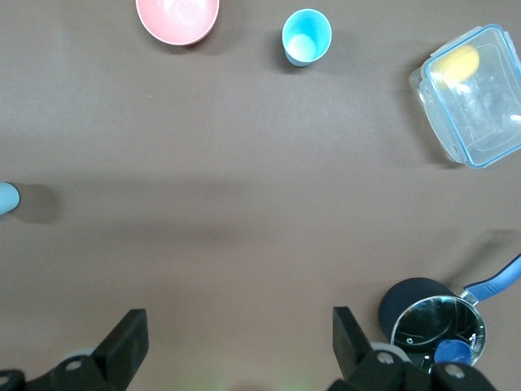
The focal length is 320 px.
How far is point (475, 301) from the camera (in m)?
0.570
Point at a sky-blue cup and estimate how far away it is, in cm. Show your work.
Position in the image: (306, 32)
Edges: (284, 46), (329, 24)
Apparent size = sqrt((329 - 284)^2 + (46 - 24)^2) = 50 px
Physical size: about 8.2 cm
Distance = focal length * physical size / apparent size = 320 * 8.2 / 50 = 52.5 cm
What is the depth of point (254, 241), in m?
0.623
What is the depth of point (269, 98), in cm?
57.2
